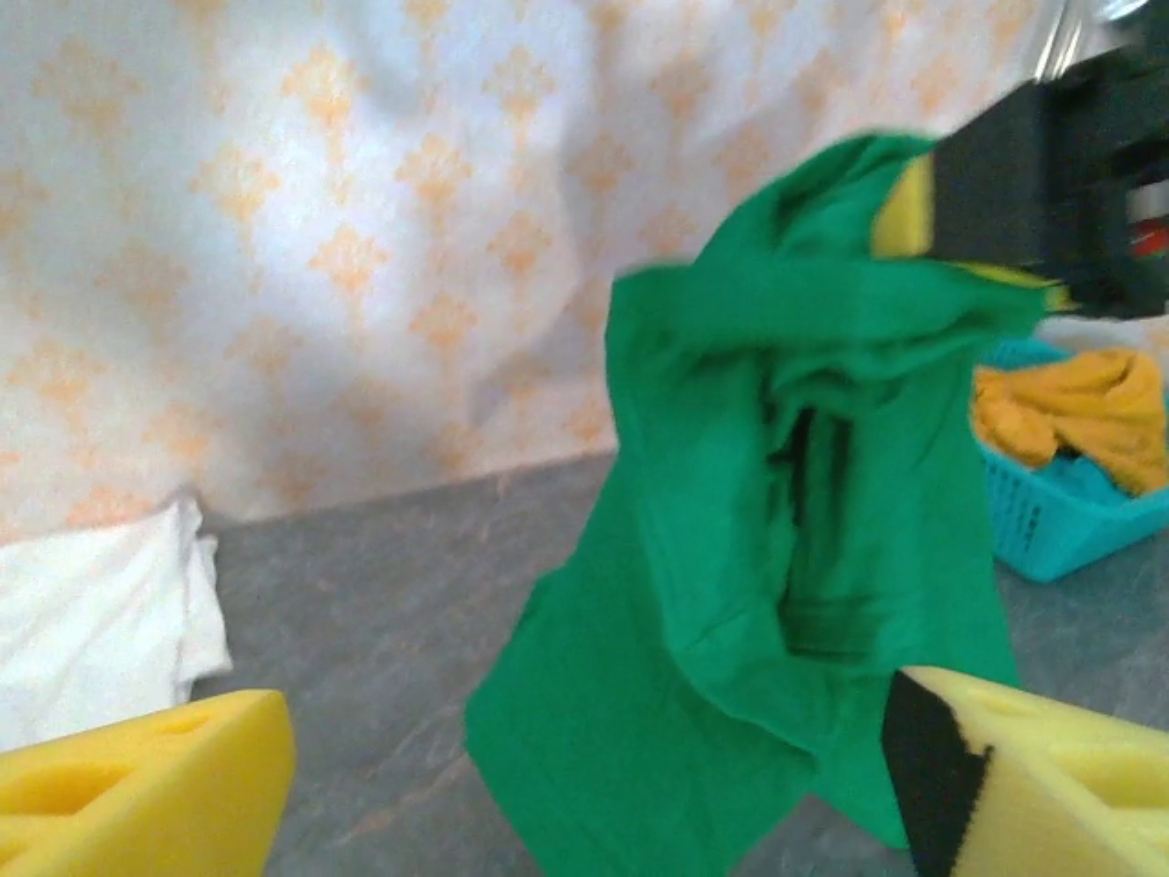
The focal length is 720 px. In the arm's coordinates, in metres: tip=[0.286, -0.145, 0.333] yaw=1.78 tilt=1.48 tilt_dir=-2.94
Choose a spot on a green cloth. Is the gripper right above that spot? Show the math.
Green cloth: pixel (793, 474)
Going straight down, the gripper lands: below the picture
Gap right in the picture ≈ 0.084 m
Gap up in the picture ≈ 0.167 m
Picture right, in the arm's axes = (cos(yaw), sin(yaw)) = (cos(1.78), sin(1.78)) = (-0.208, 0.978)
Picture up, in the arm's axes = (-sin(yaw), cos(yaw)) = (-0.978, -0.208)
Move = gap right · picture right + gap up · picture up = 0.084 · (-0.208, 0.978) + 0.167 · (-0.978, -0.208) = (-0.181, 0.047) m
New position = tip + move = (0.286, -0.145) + (-0.181, 0.047) = (0.105, -0.098) m
Length of the move = √((-0.181)² + 0.047²) = 0.187 m
Lined up (within 0.02 m)? 0.187 ≥ 0.02, so no
